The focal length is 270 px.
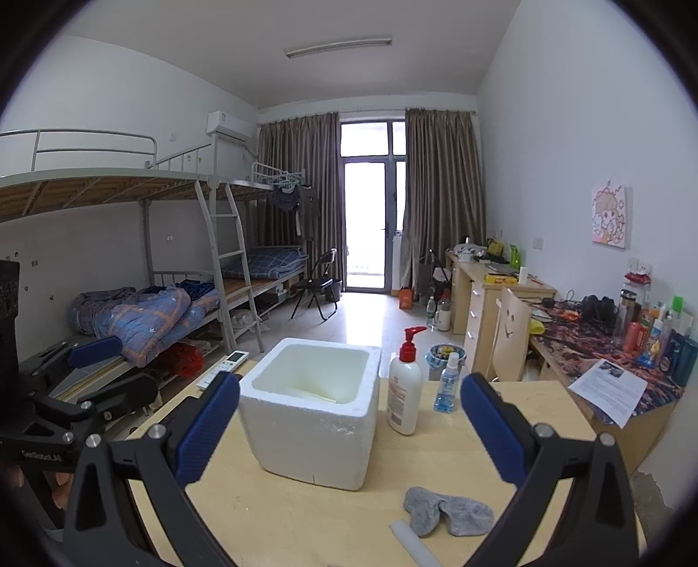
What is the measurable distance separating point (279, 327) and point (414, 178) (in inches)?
101.09

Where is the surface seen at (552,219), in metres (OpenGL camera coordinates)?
(1.440, 0.554, -1.435)

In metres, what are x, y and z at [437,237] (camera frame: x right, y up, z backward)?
(1.191, 0.806, -3.421)

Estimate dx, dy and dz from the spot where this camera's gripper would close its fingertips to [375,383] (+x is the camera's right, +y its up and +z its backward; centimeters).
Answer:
(3.4, -7.9, -21.6)

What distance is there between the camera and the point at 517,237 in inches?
84.55

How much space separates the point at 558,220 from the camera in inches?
52.95

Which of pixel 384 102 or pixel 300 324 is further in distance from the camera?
pixel 384 102

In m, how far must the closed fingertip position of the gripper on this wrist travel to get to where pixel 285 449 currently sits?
0.26

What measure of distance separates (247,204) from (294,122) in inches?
57.98

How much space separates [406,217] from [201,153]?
281.5cm

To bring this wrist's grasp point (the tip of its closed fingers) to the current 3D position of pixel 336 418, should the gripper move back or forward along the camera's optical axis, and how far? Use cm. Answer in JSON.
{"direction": "forward", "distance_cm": 14.6}

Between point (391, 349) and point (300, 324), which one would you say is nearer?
point (391, 349)

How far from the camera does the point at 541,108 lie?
1229 millimetres

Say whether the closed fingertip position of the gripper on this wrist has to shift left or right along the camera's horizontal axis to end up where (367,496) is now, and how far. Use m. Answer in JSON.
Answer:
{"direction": "right", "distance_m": 0.024}

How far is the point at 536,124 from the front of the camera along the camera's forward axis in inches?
54.25

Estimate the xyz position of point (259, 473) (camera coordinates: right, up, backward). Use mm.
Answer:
(-142, -278, -338)

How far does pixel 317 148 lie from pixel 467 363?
3.38 metres

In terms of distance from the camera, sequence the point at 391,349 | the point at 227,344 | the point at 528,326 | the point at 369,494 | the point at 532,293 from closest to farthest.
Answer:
the point at 369,494 < the point at 528,326 < the point at 532,293 < the point at 227,344 < the point at 391,349

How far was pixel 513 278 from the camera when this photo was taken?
159.9 cm

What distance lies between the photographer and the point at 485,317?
5.184 ft

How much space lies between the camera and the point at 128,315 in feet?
3.63

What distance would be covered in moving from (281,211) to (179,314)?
276.5cm

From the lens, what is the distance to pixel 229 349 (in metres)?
2.09

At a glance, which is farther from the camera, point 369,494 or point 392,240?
point 392,240

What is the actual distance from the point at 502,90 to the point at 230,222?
380.1 centimetres

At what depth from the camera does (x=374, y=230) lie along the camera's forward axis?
12.502ft

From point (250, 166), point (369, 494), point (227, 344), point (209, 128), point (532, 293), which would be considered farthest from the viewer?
point (250, 166)
